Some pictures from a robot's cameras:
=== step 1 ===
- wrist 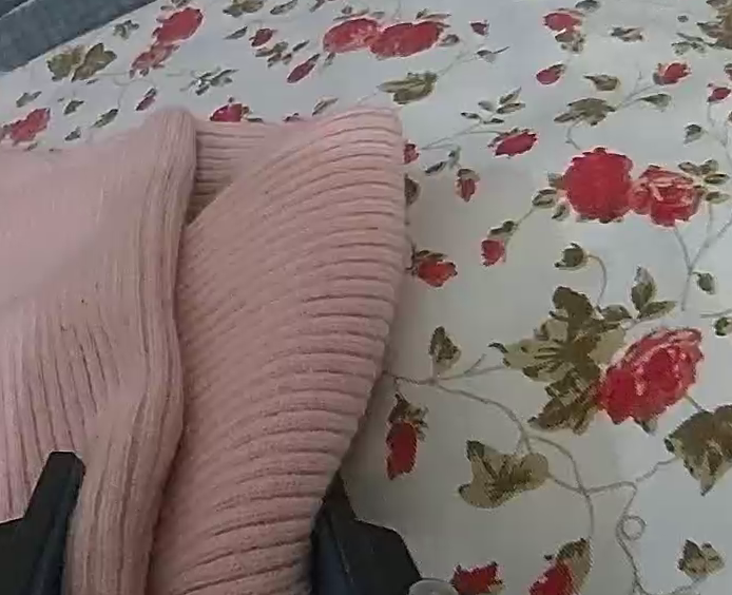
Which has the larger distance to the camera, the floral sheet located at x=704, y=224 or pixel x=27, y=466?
The floral sheet located at x=704, y=224
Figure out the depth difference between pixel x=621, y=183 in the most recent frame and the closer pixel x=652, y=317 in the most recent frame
22 mm
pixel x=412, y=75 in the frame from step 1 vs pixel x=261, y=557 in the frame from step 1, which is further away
Pixel x=412, y=75 in the frame from step 1
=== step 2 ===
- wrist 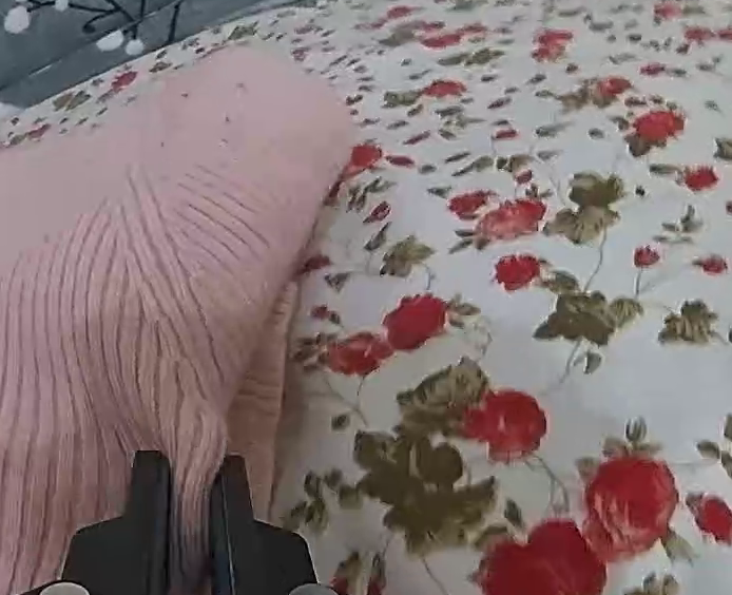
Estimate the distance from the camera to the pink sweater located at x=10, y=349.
133 mm
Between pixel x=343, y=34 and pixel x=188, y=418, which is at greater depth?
Pixel x=343, y=34
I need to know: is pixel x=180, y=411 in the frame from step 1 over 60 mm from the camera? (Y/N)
Y
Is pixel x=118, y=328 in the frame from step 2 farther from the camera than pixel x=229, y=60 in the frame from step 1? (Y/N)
N
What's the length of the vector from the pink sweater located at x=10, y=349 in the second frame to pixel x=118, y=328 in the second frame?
29 mm
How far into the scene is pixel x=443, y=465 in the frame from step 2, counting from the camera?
131 mm
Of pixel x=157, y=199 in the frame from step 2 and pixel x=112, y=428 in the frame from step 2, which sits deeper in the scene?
Pixel x=157, y=199 in the frame from step 2
